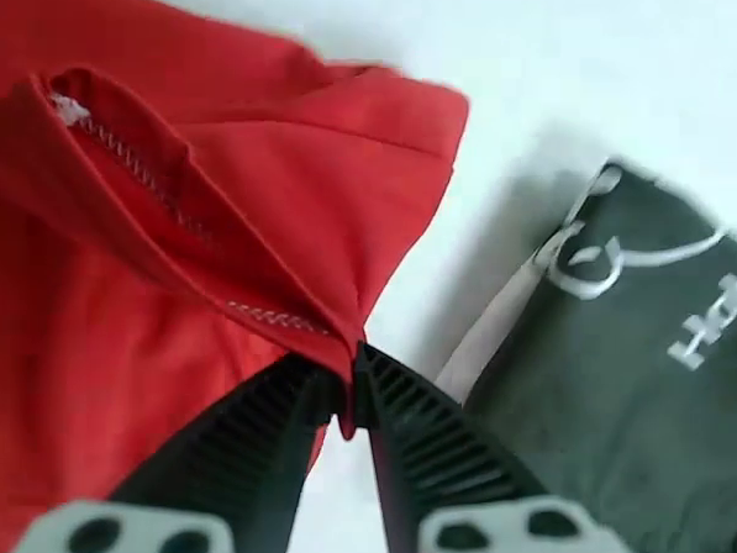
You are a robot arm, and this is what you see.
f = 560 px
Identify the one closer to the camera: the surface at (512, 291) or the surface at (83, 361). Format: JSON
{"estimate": "surface at (83, 361)"}
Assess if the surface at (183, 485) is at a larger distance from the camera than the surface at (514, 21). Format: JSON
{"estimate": false}
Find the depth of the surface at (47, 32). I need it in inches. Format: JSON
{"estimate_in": 8.0}
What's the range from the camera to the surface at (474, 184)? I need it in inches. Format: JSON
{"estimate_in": 9.5}
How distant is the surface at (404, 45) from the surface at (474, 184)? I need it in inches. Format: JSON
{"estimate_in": 2.6}
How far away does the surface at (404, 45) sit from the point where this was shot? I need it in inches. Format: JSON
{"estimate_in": 9.2}
